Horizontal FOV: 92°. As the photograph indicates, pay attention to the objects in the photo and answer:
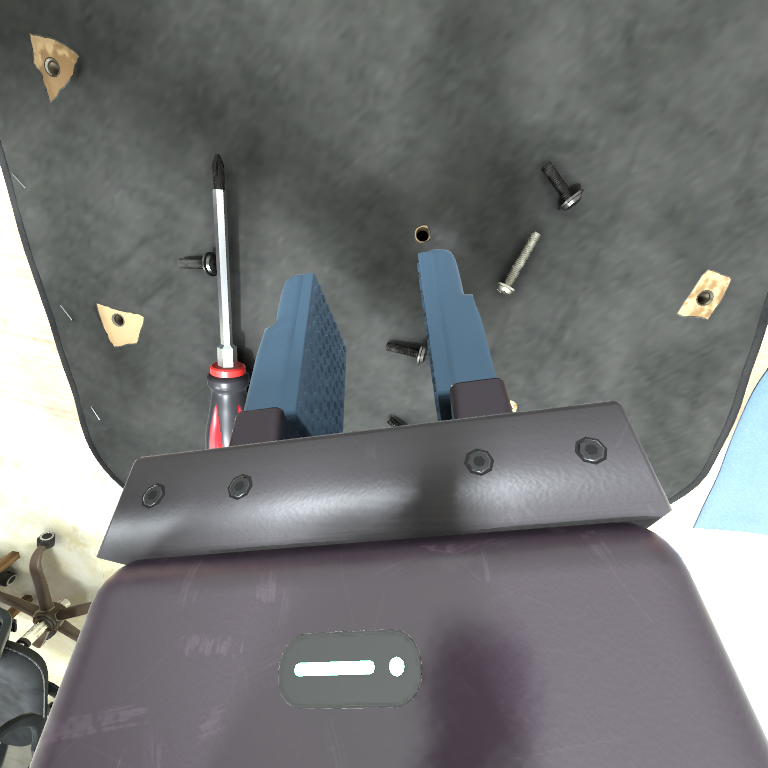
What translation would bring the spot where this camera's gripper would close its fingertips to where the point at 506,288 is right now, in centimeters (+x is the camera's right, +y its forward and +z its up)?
(7.2, 8.4, 2.8)

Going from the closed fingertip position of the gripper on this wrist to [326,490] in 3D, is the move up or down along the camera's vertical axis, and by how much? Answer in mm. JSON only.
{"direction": "down", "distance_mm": 45}

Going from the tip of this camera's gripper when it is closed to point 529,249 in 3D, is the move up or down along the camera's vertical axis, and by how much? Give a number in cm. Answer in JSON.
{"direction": "up", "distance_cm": 4.9}

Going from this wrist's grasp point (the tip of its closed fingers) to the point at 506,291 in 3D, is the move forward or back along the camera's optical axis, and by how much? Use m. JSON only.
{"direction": "forward", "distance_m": 0.085}

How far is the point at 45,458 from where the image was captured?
4.914ft

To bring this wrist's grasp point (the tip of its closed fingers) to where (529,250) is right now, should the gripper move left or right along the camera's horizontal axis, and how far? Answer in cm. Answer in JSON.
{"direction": "right", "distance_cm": 8.4}

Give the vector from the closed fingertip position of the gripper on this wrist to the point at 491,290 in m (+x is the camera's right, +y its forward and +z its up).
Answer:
(0.067, 0.095, 0.030)

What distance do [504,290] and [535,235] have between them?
33 mm

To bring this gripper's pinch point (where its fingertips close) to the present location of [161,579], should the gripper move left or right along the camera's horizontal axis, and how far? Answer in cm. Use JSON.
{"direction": "left", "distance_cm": 3.4}

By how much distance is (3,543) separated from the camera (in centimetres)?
168.6

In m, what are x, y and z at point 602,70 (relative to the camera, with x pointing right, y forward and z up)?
(0.108, 0.184, 0.155)

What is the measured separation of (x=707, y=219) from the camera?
7.90 inches

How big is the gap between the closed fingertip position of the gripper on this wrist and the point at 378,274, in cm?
10.6

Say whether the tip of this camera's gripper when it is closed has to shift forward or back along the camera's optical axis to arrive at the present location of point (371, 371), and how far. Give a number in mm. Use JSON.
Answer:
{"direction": "forward", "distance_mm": 120}

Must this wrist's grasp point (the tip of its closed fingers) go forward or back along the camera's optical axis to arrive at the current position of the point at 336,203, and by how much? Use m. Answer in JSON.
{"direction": "forward", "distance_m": 0.087}

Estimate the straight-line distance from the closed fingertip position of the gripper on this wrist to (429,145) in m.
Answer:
0.129

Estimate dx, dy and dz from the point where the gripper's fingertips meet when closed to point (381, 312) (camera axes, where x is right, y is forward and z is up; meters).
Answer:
(0.001, 0.104, 0.018)

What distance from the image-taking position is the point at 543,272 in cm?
21.8
